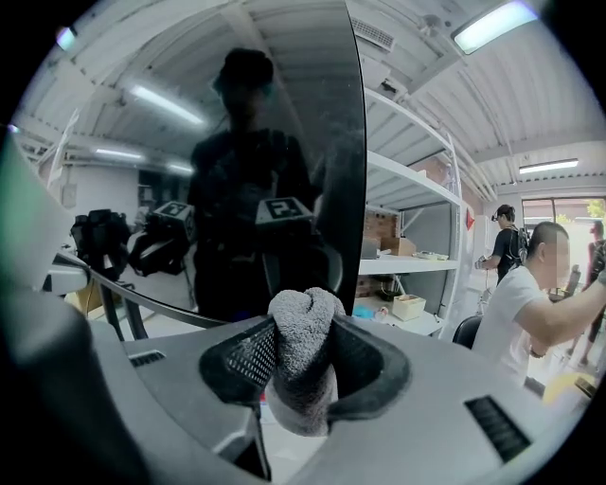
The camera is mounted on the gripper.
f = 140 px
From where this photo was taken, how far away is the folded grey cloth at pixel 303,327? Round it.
9 cm

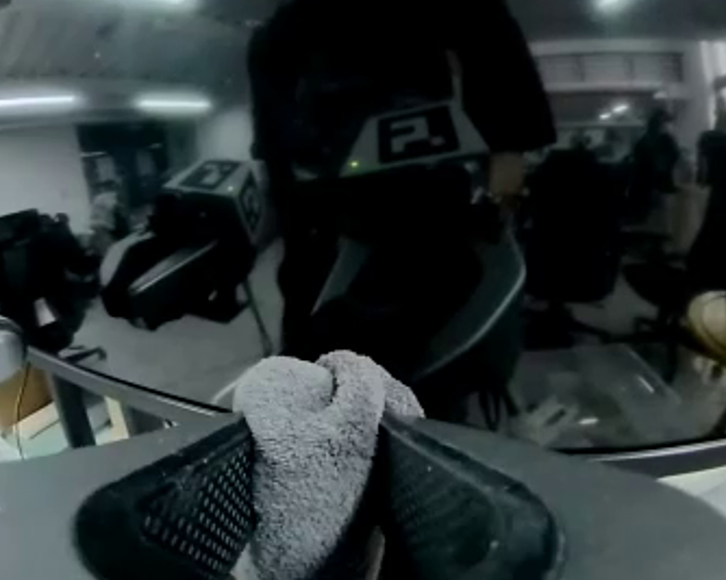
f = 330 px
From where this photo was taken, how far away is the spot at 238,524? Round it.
9 cm

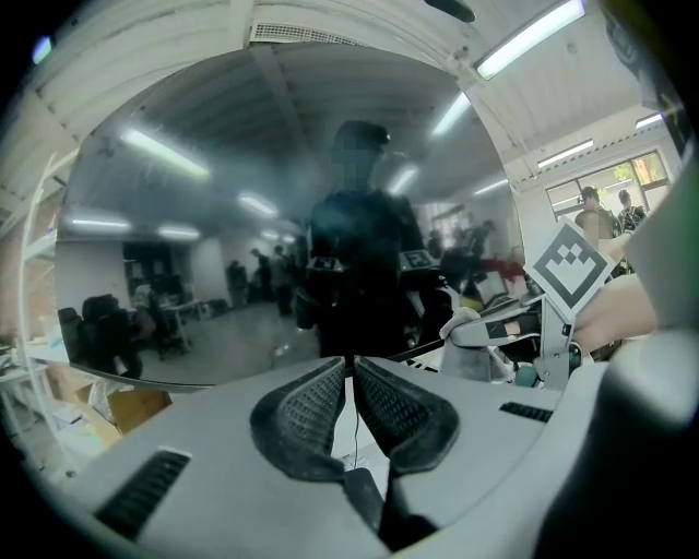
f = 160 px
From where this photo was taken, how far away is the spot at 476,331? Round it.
15 cm

